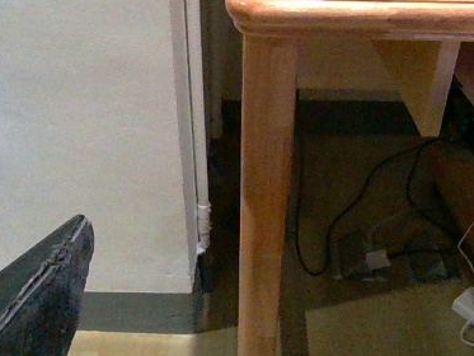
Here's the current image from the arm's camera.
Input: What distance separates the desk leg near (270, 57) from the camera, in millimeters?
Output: It's about 336 mm away.
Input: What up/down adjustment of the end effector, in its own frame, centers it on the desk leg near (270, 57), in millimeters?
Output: It's 56 mm down in the gripper's frame.
